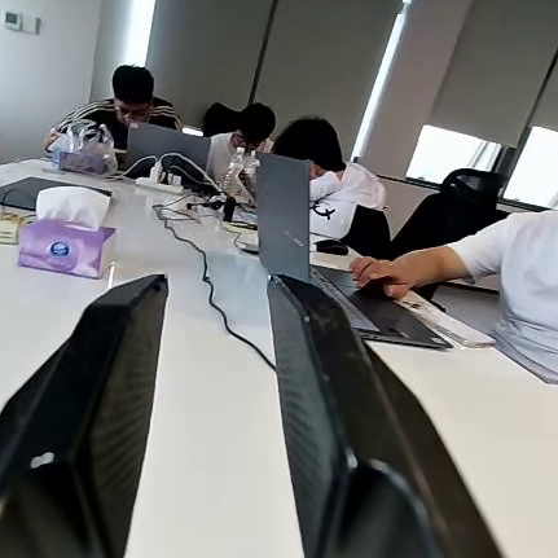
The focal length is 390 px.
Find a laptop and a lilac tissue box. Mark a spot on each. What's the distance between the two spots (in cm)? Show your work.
Laptop: pixel (377, 317), depth ≈ 68.7 cm
Lilac tissue box: pixel (55, 246), depth ≈ 59.7 cm
Difference in the image plane ≈ 53.9 cm
Depth difference = 68.7 - 59.7 = 9.0 cm
Total distance = sqrt(difference in the image plane^2 + depth difference^2) = sqrt(53.9^2 + 9.0^2) = 54.6 cm
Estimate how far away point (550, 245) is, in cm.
87.3
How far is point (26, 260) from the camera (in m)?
0.60
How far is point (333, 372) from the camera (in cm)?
6.1
